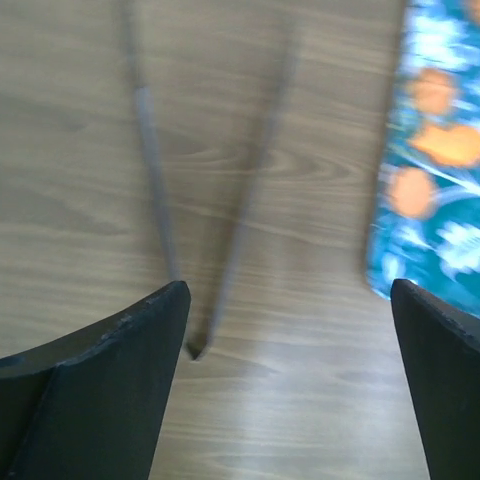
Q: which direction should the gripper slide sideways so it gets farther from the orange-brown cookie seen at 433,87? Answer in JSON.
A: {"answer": "left"}
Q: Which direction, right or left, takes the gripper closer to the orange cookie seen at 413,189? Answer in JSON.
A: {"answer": "right"}
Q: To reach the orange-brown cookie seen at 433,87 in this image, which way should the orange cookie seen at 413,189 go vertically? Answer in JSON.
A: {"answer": "up"}
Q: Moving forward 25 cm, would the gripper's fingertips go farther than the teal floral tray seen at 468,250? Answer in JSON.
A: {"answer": true}
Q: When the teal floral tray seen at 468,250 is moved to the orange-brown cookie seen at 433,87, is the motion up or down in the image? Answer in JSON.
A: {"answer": "up"}
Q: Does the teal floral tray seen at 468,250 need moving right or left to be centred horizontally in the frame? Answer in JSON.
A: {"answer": "left"}
